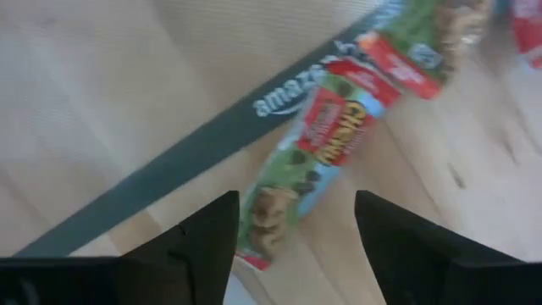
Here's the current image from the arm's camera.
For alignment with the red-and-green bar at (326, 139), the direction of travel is right.
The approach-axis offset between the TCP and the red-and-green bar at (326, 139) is 3 centimeters.
